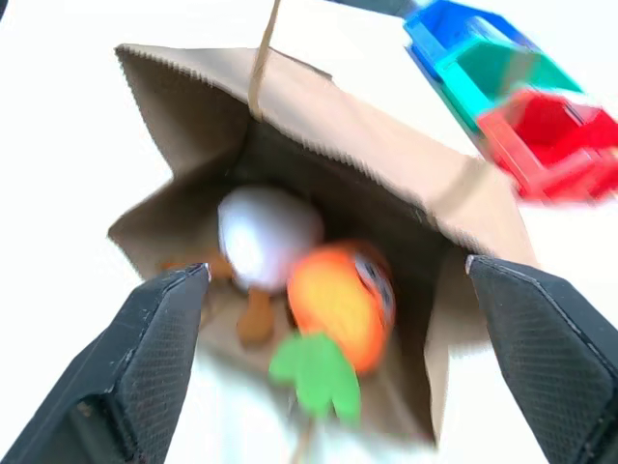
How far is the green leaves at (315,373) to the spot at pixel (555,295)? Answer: 4.7 inches
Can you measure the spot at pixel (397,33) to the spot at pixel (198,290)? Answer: 24.9 inches
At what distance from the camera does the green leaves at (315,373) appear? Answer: 6.7 inches
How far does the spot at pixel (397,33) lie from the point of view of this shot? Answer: 23.8 inches
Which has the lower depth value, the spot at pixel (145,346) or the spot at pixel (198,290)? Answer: the spot at pixel (145,346)
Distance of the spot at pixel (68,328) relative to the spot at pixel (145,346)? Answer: 7.2 inches
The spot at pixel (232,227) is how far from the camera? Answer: 8.4 inches
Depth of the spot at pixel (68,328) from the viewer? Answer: 8.3 inches
